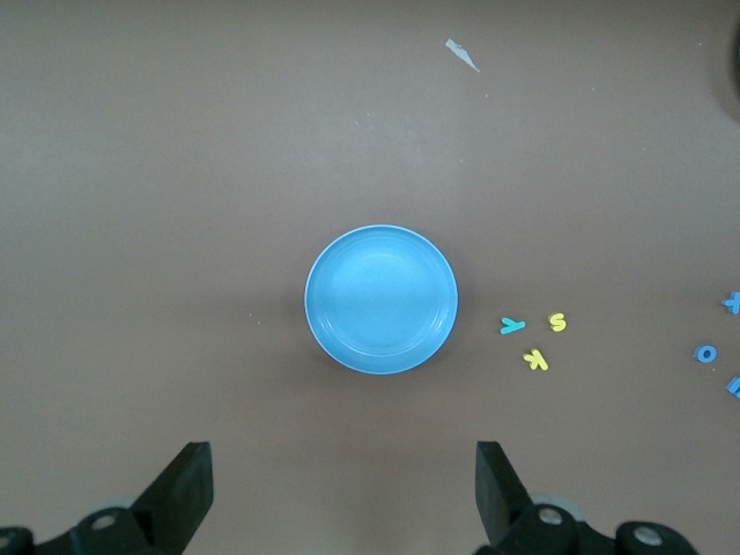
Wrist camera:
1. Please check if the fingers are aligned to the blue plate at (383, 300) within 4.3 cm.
Yep
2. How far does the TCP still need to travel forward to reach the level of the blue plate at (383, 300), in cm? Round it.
44 cm
